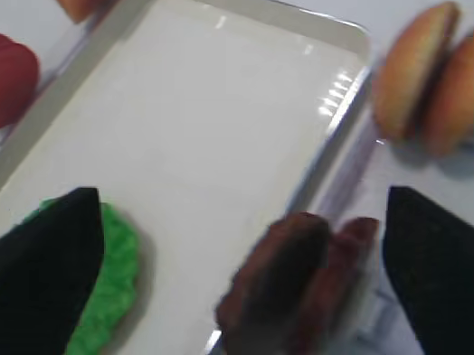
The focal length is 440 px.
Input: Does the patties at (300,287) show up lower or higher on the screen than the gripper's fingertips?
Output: Lower
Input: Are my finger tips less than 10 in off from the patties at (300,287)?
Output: Yep
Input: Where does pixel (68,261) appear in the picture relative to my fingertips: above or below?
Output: Below
